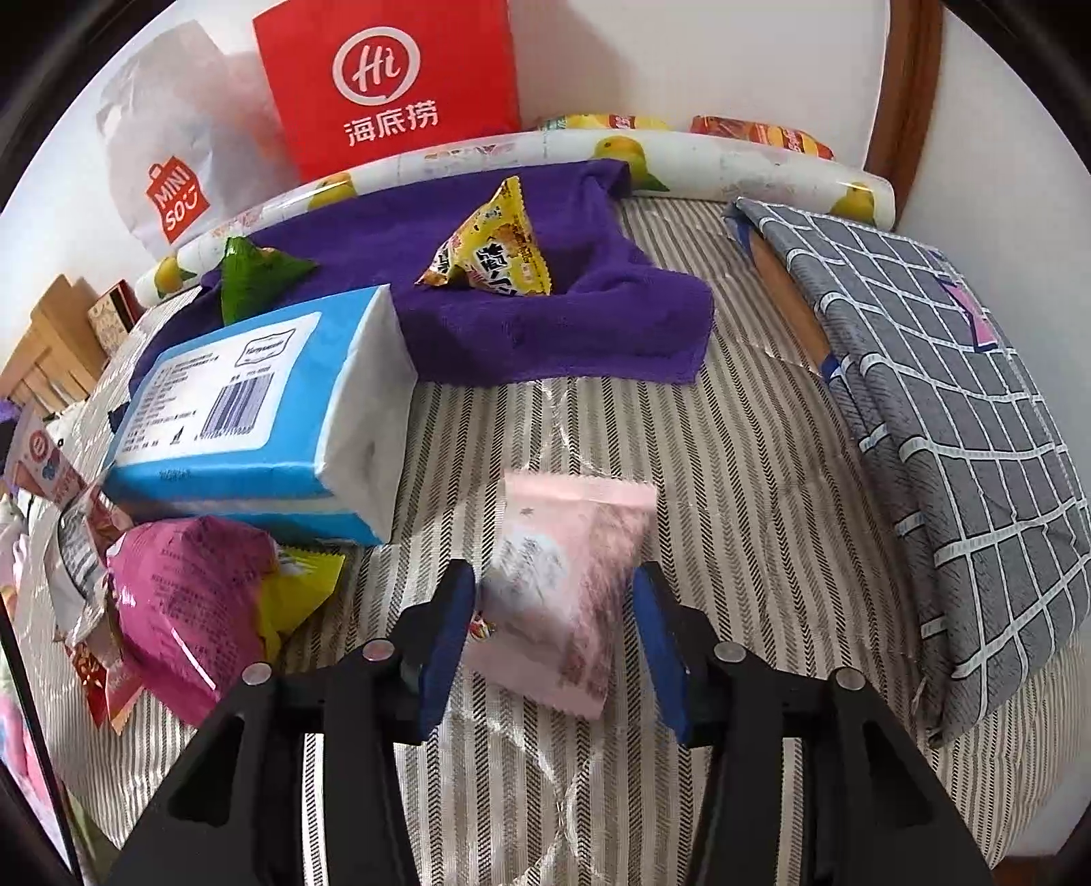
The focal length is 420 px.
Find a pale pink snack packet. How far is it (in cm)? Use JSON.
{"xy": [554, 583], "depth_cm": 11.5}
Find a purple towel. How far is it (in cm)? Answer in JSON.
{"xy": [626, 318], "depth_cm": 16.6}
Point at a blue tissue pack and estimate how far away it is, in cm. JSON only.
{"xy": [274, 422], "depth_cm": 10.8}
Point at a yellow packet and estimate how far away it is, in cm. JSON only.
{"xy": [494, 247], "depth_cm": 19.4}
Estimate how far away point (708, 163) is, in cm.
26.8
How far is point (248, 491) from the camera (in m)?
0.11
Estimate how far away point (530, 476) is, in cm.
13.1
